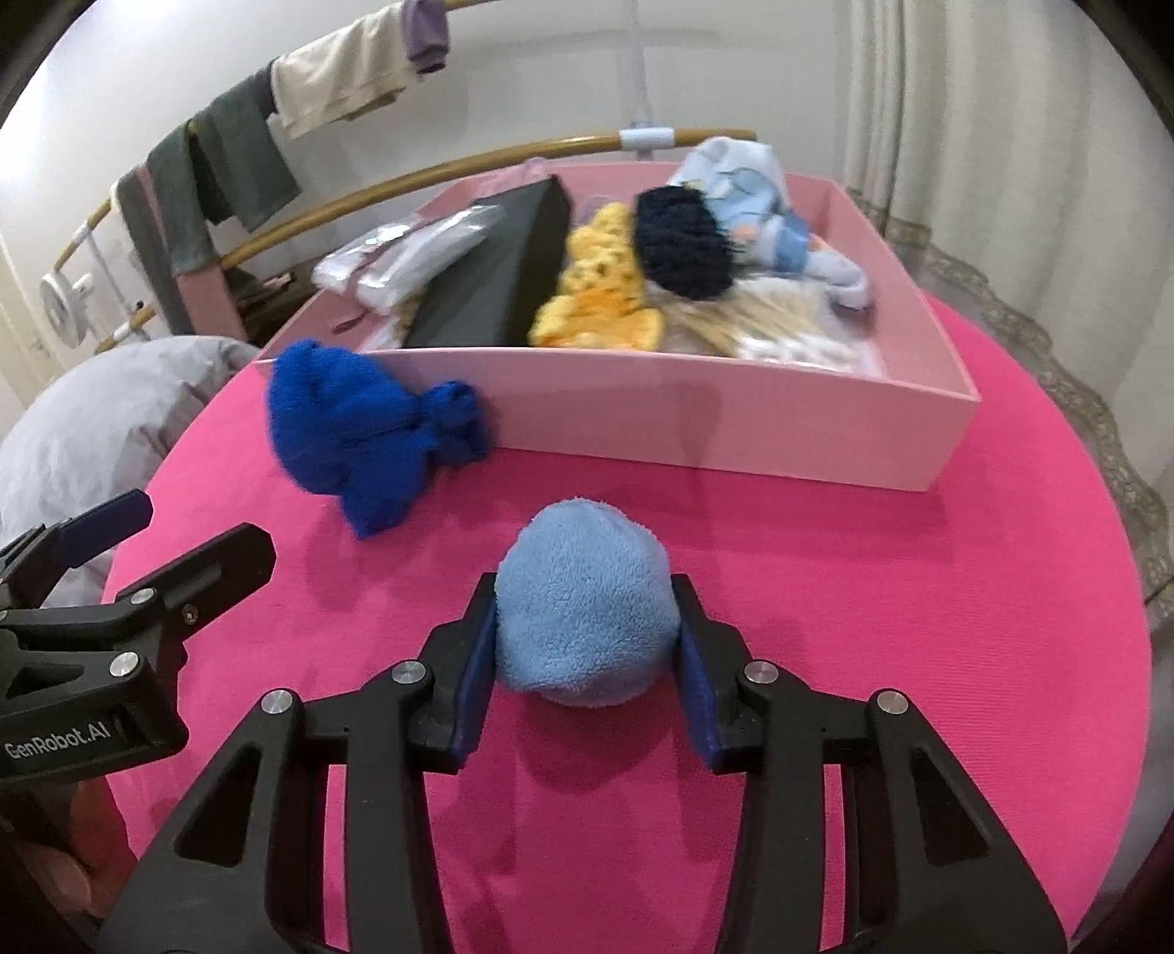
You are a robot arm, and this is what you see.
Question: need distance the pink round table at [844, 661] to the black pouch at [492, 287]
Answer: 18.9 cm

Question: need distance the pink box at [734, 419] to the pale blue doll at [764, 199]
Answer: 14.2 cm

Question: need distance the light blue fleece ball at [585, 599] to the navy pompom at [683, 243]
Answer: 14.4 cm

